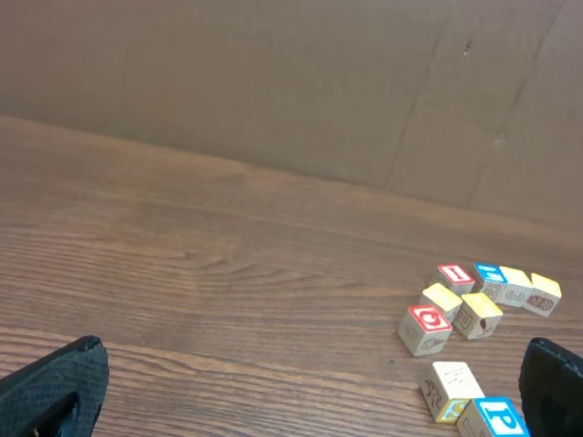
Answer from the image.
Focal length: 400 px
Hey, the gripper's getting a bit close to the wooden block at 448,384 — which way should it scoot sideways to line up?
(A) right
(B) left
-> (A) right
Seen in this image, does the pale block at 424,331 lie right or left of the gripper?
(A) right
(B) left
-> (A) right
